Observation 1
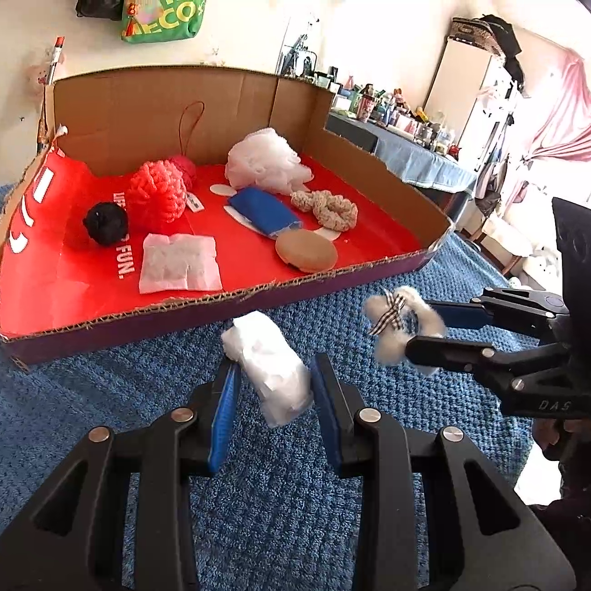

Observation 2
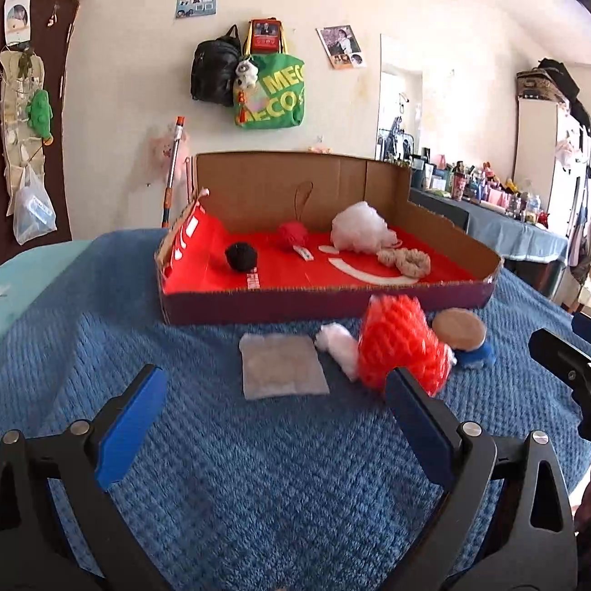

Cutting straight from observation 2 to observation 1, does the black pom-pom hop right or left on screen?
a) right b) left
b

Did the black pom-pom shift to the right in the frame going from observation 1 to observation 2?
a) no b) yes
b

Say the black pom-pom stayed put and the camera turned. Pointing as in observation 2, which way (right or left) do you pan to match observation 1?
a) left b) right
b

